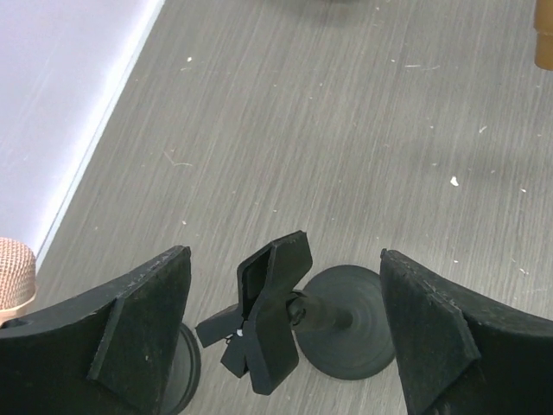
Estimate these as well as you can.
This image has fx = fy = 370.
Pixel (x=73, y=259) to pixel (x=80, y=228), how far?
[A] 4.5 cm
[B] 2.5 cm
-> A
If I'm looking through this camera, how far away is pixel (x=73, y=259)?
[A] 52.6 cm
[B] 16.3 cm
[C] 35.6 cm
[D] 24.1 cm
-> A
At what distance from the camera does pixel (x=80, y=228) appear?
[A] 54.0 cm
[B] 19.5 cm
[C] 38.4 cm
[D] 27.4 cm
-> A
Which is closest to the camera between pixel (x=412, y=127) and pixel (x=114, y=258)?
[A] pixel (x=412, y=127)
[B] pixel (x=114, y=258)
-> A
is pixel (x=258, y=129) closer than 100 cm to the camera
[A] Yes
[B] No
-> A
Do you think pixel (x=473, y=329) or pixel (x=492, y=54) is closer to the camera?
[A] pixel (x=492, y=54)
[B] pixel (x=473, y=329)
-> B
